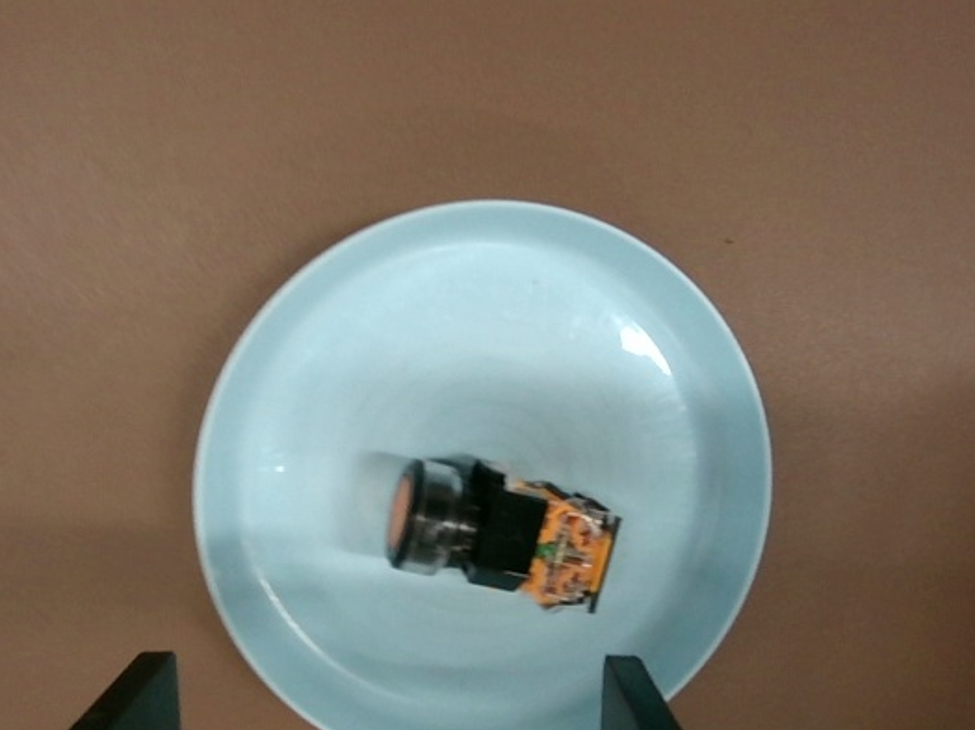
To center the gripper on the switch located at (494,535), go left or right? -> right
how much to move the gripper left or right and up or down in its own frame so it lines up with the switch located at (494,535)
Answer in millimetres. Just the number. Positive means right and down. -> [28, -23]
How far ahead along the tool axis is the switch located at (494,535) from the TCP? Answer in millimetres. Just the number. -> 56
